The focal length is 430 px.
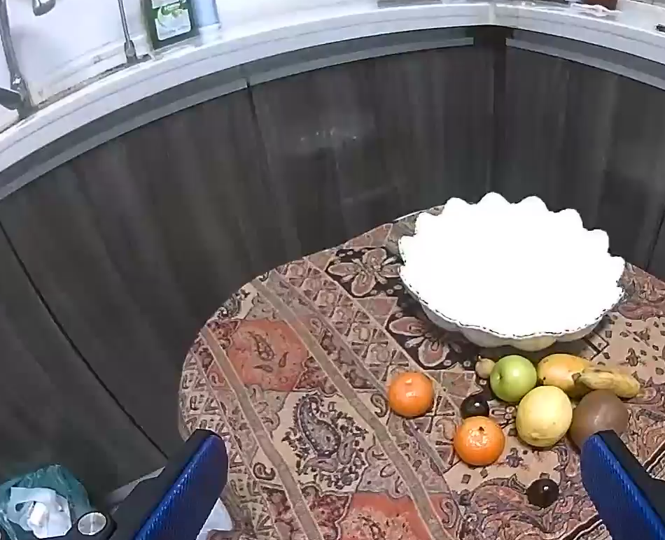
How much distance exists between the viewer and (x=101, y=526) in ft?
0.22

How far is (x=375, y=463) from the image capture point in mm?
377

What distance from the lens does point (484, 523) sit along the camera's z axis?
30.9cm

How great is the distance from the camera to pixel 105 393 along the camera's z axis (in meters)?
0.68

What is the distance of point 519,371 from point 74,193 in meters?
0.59

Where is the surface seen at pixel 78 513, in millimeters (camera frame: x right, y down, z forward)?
(-497, 426, 608)

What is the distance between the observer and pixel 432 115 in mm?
706

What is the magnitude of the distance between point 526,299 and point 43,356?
0.74 m

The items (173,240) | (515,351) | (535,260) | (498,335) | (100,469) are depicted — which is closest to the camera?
(498,335)

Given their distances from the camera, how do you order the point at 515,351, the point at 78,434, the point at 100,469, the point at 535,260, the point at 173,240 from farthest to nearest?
the point at 100,469
the point at 78,434
the point at 173,240
the point at 535,260
the point at 515,351

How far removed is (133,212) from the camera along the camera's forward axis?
1.860ft

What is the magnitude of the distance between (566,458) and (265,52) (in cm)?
59.0

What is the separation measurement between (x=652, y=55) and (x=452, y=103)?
0.37 m

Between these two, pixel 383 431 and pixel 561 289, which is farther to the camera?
pixel 561 289

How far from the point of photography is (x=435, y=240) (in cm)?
57.6

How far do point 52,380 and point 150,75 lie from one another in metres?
0.51

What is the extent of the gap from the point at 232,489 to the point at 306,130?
0.49 meters

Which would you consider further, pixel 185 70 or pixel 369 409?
pixel 185 70

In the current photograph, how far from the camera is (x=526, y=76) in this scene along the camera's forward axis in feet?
2.06

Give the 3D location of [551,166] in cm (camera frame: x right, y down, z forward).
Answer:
(37.1, -18.8, 66.3)

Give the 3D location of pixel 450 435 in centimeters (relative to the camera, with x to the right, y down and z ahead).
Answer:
(11.2, 16.0, 38.6)

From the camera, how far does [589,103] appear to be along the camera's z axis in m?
0.53

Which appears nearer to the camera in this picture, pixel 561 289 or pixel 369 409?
pixel 369 409
